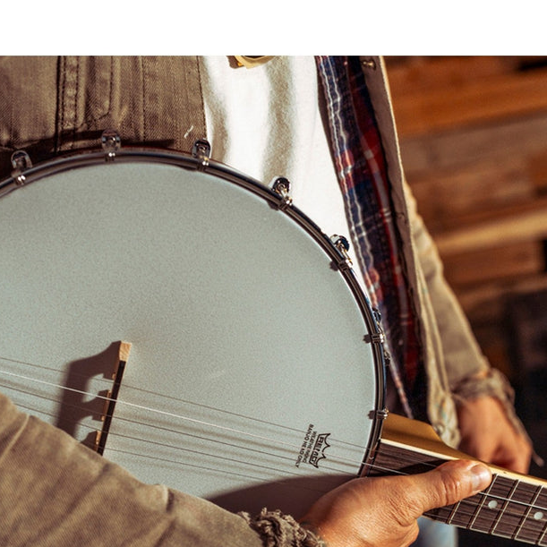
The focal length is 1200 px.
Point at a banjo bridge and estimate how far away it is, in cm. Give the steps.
Pixel: (111, 397)
Endpoints: (98, 453), (125, 343)
Span in pixels = sqrt((125 - 98)^2 + (453 - 343)^2) = 113 px
Real span: about 7.3 cm
Depth = focal length * real span / span in pixels = 1200 * 7.3 / 113 = 77.5 cm
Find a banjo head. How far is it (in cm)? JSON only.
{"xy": [182, 316], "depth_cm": 77.7}
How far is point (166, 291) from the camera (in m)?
0.773
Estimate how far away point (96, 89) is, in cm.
74.7
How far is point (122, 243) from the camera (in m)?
0.761
